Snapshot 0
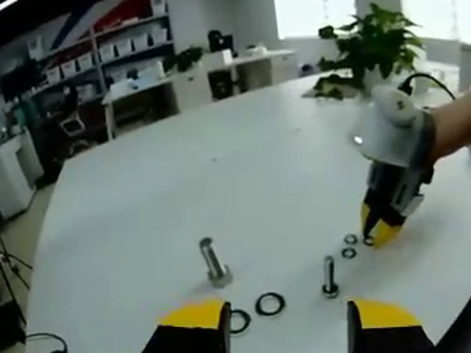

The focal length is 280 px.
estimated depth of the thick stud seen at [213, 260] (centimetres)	32.4
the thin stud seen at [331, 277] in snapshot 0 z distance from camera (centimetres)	27.6
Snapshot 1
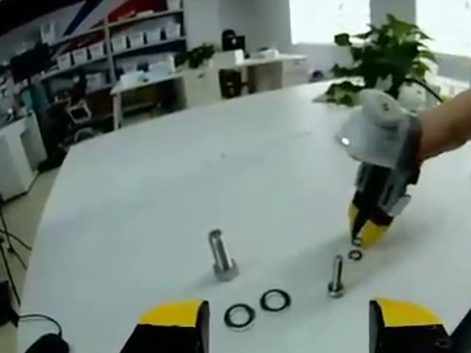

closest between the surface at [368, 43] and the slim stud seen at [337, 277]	slim stud seen at [337, 277]
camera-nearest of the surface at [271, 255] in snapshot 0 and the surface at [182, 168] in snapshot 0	surface at [271, 255] in snapshot 0
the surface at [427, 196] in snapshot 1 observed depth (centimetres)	40.5
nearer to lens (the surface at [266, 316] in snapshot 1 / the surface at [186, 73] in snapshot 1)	surface at [266, 316] in snapshot 1
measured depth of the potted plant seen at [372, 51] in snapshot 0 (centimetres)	78.0
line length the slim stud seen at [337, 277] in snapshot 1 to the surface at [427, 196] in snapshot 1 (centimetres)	26.9
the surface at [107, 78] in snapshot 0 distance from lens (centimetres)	458.7
